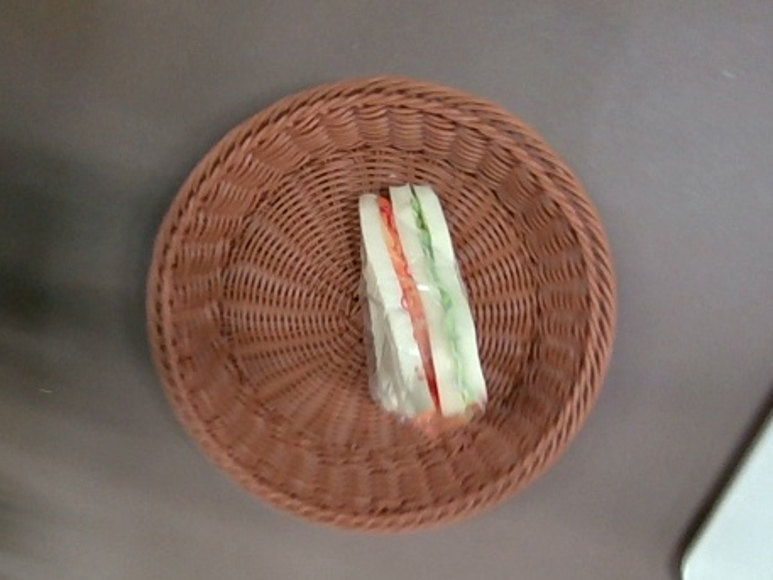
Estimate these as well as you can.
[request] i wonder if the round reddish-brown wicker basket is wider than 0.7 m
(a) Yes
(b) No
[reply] b
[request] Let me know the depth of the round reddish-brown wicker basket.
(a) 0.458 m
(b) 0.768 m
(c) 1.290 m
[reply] a
